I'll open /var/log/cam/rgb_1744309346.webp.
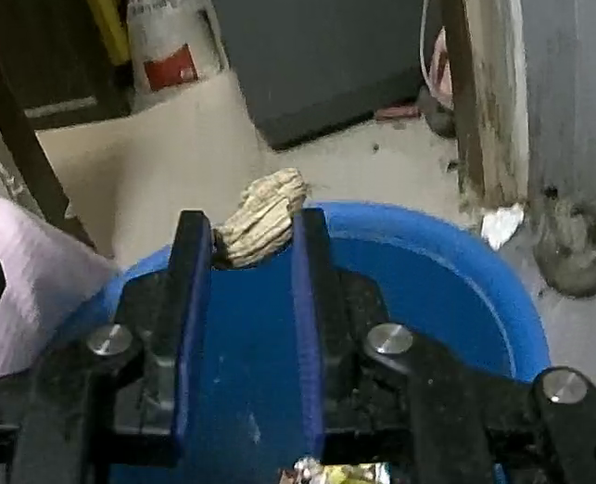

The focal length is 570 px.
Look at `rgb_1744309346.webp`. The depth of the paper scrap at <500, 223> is 0.86 m.
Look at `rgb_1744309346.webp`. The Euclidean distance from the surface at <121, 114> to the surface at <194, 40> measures 0.29 m.
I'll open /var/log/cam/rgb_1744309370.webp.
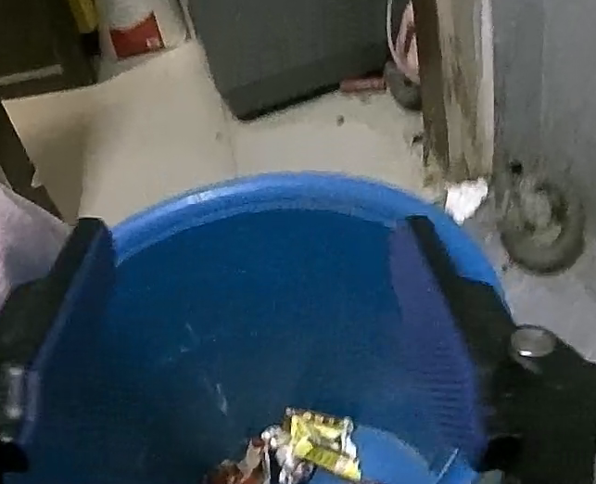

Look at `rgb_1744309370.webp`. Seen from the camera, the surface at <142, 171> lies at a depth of 1.13 m.
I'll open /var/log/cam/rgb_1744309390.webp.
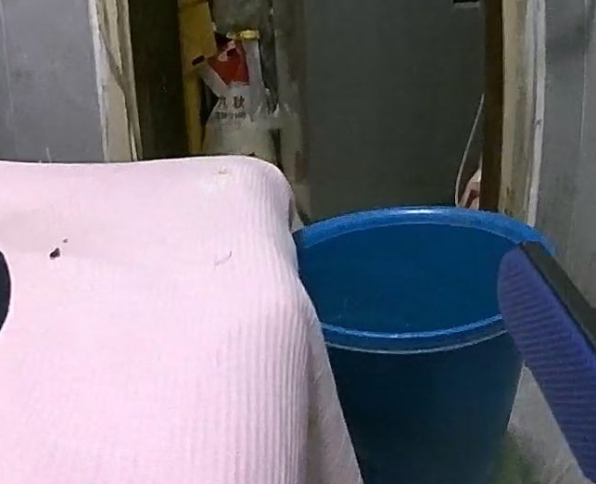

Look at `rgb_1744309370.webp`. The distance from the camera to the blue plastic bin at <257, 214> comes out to 0.36 m.
